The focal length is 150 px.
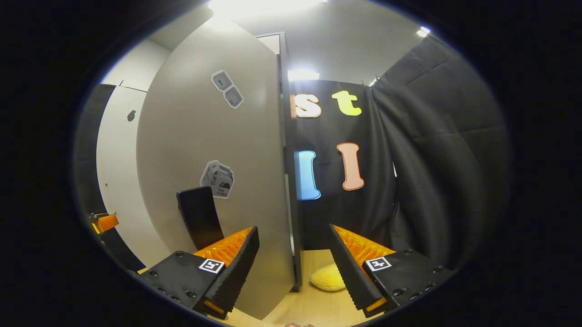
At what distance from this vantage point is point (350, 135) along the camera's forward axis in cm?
84.3

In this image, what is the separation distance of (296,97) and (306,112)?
0.16 m

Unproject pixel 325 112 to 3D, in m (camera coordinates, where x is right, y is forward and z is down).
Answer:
(0.227, 0.870, -0.409)

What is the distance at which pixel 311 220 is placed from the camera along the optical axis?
2.472ft

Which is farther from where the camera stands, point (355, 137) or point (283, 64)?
point (355, 137)

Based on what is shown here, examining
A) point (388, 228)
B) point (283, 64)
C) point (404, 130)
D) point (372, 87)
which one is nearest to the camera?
point (283, 64)

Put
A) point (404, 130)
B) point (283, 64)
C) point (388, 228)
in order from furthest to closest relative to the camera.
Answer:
1. point (388, 228)
2. point (404, 130)
3. point (283, 64)

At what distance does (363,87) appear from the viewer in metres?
0.95

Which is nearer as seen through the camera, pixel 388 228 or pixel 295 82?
pixel 388 228

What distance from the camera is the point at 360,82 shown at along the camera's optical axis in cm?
102.7

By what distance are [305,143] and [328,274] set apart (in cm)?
75.4

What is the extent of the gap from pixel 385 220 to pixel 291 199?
0.86 m

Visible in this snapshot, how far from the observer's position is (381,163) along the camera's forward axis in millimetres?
820

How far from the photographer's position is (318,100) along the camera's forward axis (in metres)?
0.89

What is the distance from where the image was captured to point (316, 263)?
0.61m

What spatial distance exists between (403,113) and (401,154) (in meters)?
0.29

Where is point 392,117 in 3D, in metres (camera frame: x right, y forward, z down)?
(0.674, 0.738, -0.375)

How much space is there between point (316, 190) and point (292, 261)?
1.583ft

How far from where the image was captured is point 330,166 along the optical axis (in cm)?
78.9

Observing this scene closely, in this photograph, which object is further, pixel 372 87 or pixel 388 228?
pixel 372 87

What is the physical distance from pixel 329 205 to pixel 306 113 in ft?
2.11

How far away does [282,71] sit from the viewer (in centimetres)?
26.3

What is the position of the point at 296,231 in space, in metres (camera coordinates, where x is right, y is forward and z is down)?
(0.012, 0.293, 0.163)
